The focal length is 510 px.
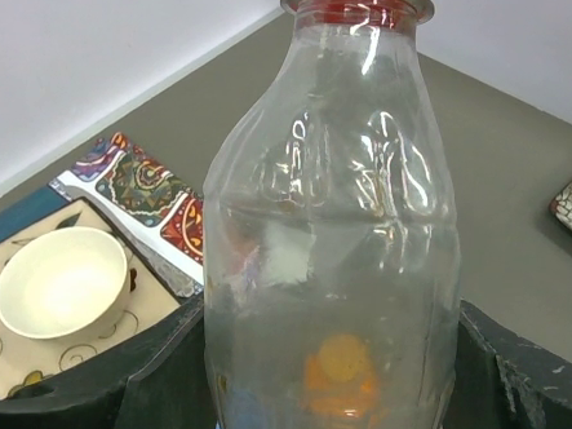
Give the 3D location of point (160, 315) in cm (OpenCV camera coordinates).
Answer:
(-12.3, 10.1, 50.7)

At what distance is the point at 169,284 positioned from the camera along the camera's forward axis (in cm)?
54.2

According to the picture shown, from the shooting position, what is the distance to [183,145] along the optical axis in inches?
26.59

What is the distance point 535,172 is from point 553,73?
0.16 metres

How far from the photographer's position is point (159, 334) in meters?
0.11

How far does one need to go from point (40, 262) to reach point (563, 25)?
66.6 cm

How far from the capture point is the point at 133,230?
0.59 meters

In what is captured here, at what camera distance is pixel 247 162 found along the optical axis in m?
0.09

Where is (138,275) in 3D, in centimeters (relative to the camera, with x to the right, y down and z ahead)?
(-15.2, 6.4, 53.5)

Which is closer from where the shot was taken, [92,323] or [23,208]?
[92,323]

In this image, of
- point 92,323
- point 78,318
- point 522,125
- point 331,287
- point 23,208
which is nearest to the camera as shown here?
point 331,287

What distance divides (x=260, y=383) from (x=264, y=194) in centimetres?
3.4

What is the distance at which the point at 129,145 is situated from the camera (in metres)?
0.67

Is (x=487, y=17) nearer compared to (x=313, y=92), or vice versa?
(x=313, y=92)

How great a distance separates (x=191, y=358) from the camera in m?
0.11

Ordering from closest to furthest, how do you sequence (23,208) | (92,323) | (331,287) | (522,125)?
(331,287)
(92,323)
(23,208)
(522,125)

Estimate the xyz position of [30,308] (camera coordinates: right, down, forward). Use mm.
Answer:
(-232, 86, 473)

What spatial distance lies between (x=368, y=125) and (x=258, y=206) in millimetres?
23

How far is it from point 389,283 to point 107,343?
0.47 meters

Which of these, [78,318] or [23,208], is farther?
[23,208]

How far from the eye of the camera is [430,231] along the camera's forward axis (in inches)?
3.43

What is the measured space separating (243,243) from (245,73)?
70.8 centimetres

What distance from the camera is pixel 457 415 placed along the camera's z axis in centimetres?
11.0
